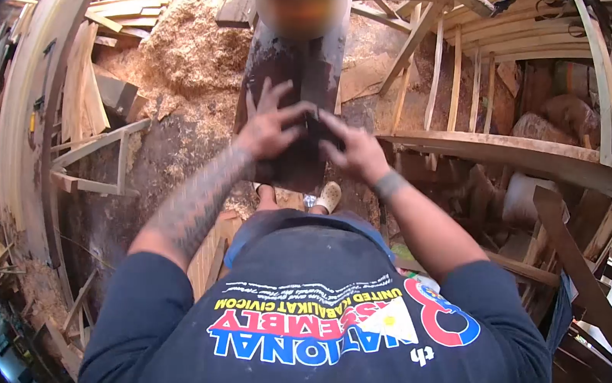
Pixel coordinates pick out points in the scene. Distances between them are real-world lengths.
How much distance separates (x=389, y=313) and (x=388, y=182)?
286 millimetres

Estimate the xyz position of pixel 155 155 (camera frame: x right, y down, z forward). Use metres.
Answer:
(-1.097, -0.256, 1.467)

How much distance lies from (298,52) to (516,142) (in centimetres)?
72.8

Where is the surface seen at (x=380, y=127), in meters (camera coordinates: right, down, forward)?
(0.494, -0.428, 1.488)

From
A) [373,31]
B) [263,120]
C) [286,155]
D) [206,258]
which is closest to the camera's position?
[263,120]

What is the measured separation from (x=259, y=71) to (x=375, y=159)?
0.337 m

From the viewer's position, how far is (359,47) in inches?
55.80

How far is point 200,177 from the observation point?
0.386 m

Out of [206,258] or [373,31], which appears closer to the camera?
[206,258]

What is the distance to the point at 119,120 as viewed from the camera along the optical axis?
118.4 cm

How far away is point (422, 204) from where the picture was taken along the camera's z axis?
38.9 cm

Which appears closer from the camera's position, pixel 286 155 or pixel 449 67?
pixel 286 155

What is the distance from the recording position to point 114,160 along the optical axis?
1.400m

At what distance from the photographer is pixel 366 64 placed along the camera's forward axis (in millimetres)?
1435

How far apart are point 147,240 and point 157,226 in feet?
0.091

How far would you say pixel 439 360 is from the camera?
5.21 inches

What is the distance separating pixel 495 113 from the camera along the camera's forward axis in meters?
1.827

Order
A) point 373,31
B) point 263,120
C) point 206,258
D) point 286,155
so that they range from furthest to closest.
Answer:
point 373,31
point 206,258
point 286,155
point 263,120

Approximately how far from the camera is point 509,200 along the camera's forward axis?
5.531ft

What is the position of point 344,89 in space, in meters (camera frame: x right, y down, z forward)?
(0.246, -0.665, 1.432)

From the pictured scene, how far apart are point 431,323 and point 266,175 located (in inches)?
17.61

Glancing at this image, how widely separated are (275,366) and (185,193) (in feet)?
0.997
